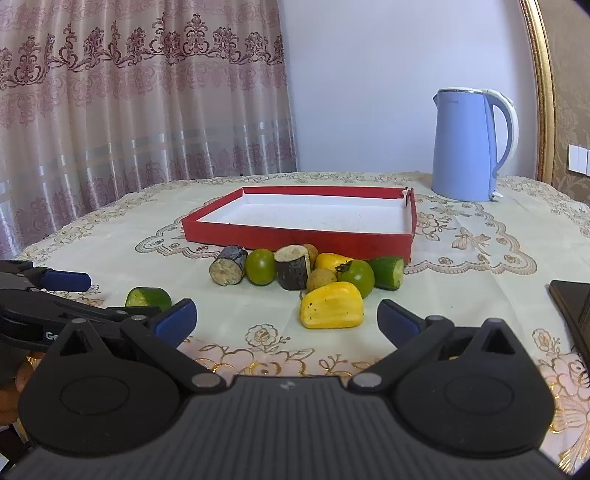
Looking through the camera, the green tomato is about 22.8 cm away.
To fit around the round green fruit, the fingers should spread 3.3 cm.
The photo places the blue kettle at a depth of 43.7 cm.
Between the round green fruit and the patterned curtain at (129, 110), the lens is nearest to the round green fruit.
